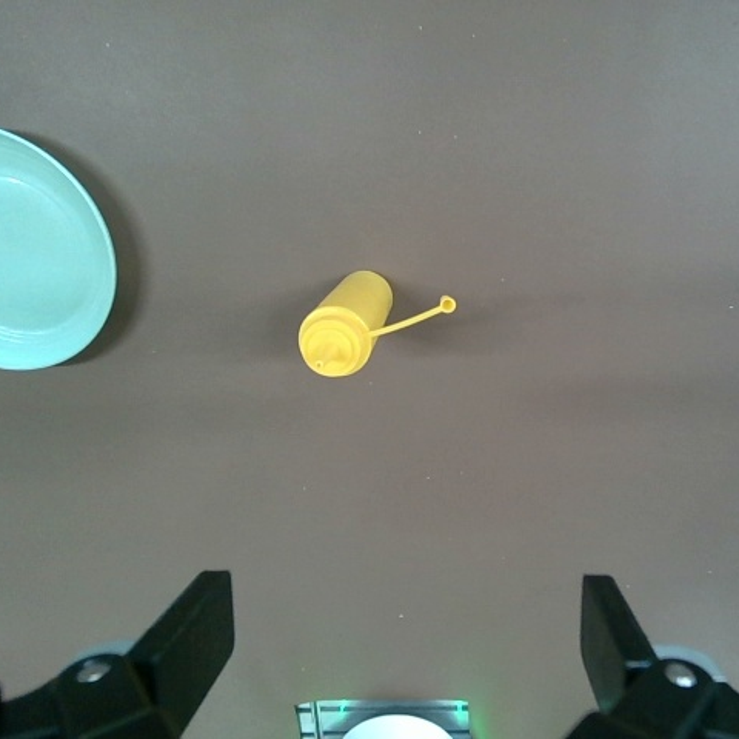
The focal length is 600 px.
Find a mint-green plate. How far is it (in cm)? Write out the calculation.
Location: (36, 260)
Edge pixels: (36, 147), (36, 368)
Apparent size = 368 - 147 = 221 px
Real size ≈ 18.5 cm
Distance = focal length * real size / apparent size = 600 * 18.5 / 221 = 50.2 cm
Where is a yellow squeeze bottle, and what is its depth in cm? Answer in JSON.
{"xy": [336, 337], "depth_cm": 37.3}
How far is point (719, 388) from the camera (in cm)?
54.2
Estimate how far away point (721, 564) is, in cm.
60.8
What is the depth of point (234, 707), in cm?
67.9
